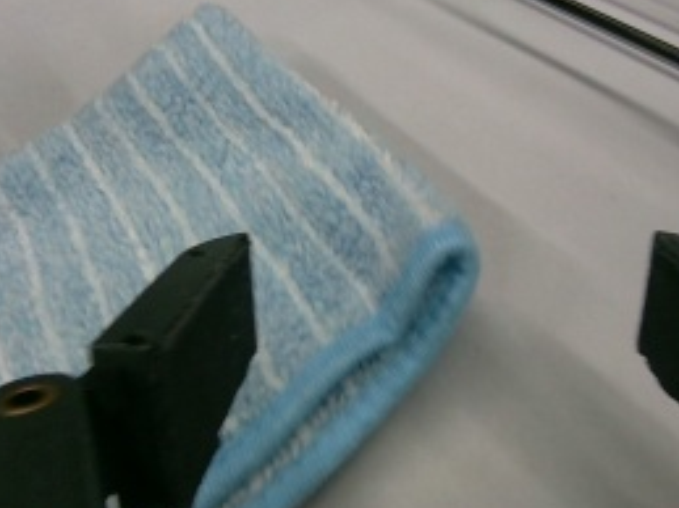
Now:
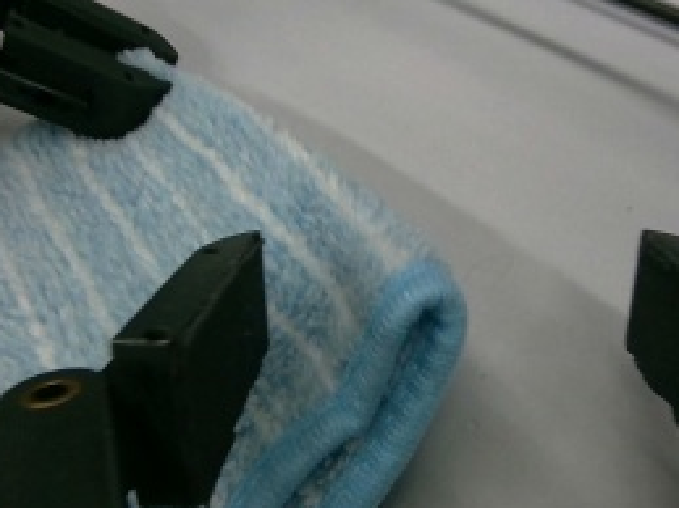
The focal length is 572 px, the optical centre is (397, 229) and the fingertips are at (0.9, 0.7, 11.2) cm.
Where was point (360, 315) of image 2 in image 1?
[400, 259]
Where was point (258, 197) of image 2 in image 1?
[324, 164]
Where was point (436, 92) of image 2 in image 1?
[467, 99]
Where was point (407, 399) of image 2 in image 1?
[429, 324]
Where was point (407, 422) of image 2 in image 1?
[428, 342]
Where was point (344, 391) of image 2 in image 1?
[383, 314]
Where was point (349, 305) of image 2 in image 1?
[392, 252]
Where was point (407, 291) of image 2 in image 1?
[437, 241]
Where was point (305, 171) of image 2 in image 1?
[366, 147]
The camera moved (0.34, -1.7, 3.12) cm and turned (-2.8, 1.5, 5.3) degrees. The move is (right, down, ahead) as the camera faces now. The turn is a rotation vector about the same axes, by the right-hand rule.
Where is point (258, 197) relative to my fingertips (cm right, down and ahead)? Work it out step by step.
In image 1: (324, 164)
Lens distortion: small
Without the rotation = (324, 164) rotated by (2.8, -1.5, -5.3) degrees = (301, 143)
Disparity in y = 143 − 197 = -54 px
Pixels from centre = 143 − 229 = -86 px
Depth = (focal length × move down − pixels from centre × move ahead) ÷ disparity = (572 × (-1.7) − (-86) × 3.12) ÷ (-54) = (-972.4 − (-268.32)) ÷ (-54) = -704.08 ÷ (-54) = 13.0 cm
Right of the camera = (x − centre x) × depth ÷ focal length = (258 − 397) × 13.0 ÷ 572 = -3.2 cm
Down from the camera = (y − centre y) × depth ÷ focal length = (197 − 229) × 13.0 ÷ 572 = -0.7 cm
Offset = (right, down, depth) − fingertips = (-3.2, -0.7, 13.0) − (0.9, 0.7, 11.2) = (-4.1, -1.4, 1.8) cm
Is that point where the fingertips would close? no
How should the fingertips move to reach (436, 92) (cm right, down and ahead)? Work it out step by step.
In image 1: (467, 99)
Lens distortion: small
Without the rotation = (467, 99) rotated by (2.8, -1.5, -5.3) degrees = (439, 64)
Disparity in y = 64 − 92 = -28 px
Pixels from centre = 64 − 229 = -165 px
Depth = (focal length × move down − pixels from centre × move ahead) ÷ disparity = (572 × (-1.7) − (-165) × 3.12) ÷ (-28) = (-972.4 − (-514.8)) ÷ (-28) = -457.6 ÷ (-28) = 16.3 cm
Right of the camera = (x − centre x) × depth ÷ focal length = (436 − 397) × 16.3 ÷ 572 = 1.1 cm
Down from the camera = (y − centre y) × depth ÷ focal length = (92 − 229) × 16.3 ÷ 572 = -3.9 cm
Offset = (right, down, depth) − fingertips = (1.1, -3.9, 16.3) − (0.9, 0.7, 11.2) = (0.2, -4.6, 5.1) cm
Is that point where the fingertips would close? no
